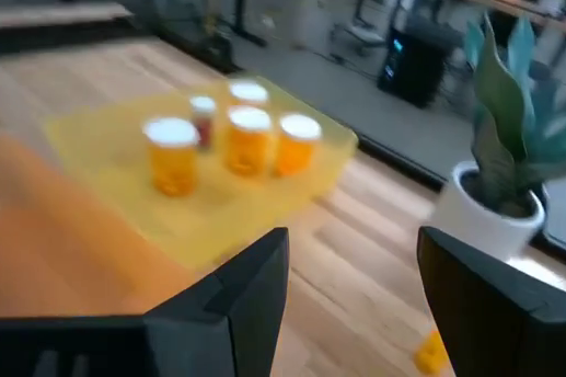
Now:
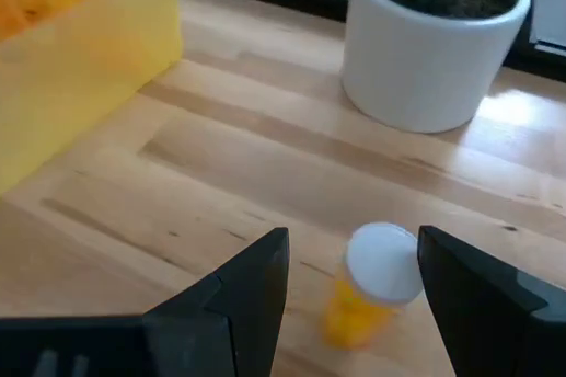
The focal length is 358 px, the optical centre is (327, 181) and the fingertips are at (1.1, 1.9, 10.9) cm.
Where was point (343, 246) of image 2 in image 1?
[428, 323]
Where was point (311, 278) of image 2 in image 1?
[408, 333]
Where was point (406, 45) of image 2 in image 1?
[474, 221]
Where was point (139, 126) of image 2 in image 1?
[312, 220]
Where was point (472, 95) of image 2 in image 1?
[504, 255]
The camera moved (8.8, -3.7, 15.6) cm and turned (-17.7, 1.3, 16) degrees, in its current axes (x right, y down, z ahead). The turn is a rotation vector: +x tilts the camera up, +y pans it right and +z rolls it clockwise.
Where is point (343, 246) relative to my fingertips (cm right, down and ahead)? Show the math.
Match in image 1: (428, 323)
Lens distortion: small
Without the rotation = (428, 323) rotated by (17.7, -1.3, -16) degrees = (432, 177)
Shift in x = 432 - 343 = 89 px
Pixels from centre = 432 - 327 = 105 px
Depth = (focal length * move right - pixels from centre * move ahead) / shift = (358 * 8.8 - 105 * 15.6) / 89 = (3150.4 - 1638) / 89 = 1512.4 / 89 = 17.0 cm
Right of the camera = (x - centre x) * depth / focal length = (343 - 327) * 17.0 / 358 = 0.8 cm
Down from the camera = (y - centre y) * depth / focal length = (246 - 181) * 17.0 / 358 = 3.1 cm
From the fingertips = (right, down, depth) - fingertips = (0.8, 3.1, 17.0) - (1.1, 1.9, 10.9) = (-0.3, 1.2, 6.1) cm
Between the fingers? no
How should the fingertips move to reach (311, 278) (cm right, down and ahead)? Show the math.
Match in image 1: (408, 333)
Lens distortion: small
Without the rotation = (408, 333) rotated by (17.7, -1.3, -16) degrees = (416, 191)
Shift in x = 416 - 311 = 105 px
Pixels from centre = 416 - 327 = 89 px
Depth = (focal length * move right - pixels from centre * move ahead) / shift = (358 * 8.8 - 89 * 15.6) / 105 = (3150.4 - 1388.4) / 105 = 1762 / 105 = 16.8 cm
Right of the camera = (x - centre x) * depth / focal length = (311 - 327) * 16.8 / 358 = -0.8 cm
Down from the camera = (y - centre y) * depth / focal length = (278 - 181) * 16.8 / 358 = 4.6 cm
From the fingertips = (right, down, depth) - fingertips = (-0.8, 4.6, 16.8) - (1.1, 1.9, 10.9) = (-1.9, 2.7, 5.9) cm
Between the fingers? no
